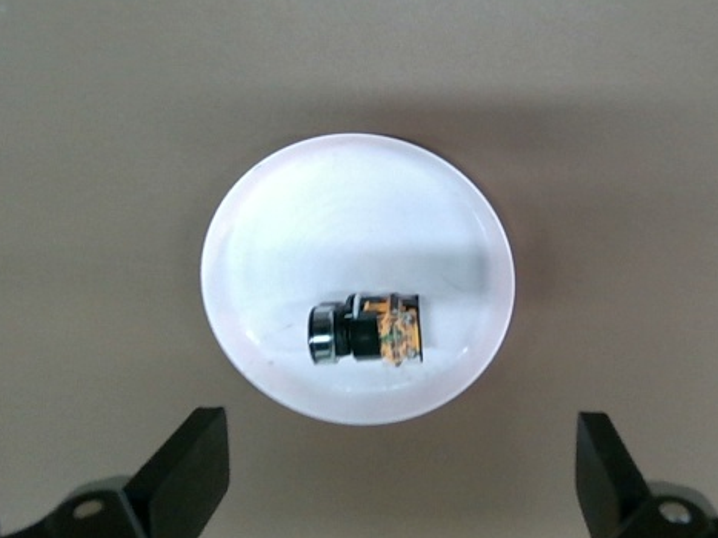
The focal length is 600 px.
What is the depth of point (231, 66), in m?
0.335
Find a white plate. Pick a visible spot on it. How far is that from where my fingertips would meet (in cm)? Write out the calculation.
Where the fingertips would meet: pixel (407, 426), depth: about 16.4 cm
White plate: pixel (345, 214), depth: about 35.7 cm
Ahead = object depth - fingertip depth = 35.7 - 16.4 = 19.3 cm
Right of the fingertips: about -5.0 cm
Down from the fingertips: about -5.7 cm
Distance = sqrt(ahead^2 + right^2 + down^2) = sqrt(19.3^2 + (-5.0)^2 + (-5.7)^2) = 20.7 cm
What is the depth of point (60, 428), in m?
0.396
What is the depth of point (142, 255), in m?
0.365
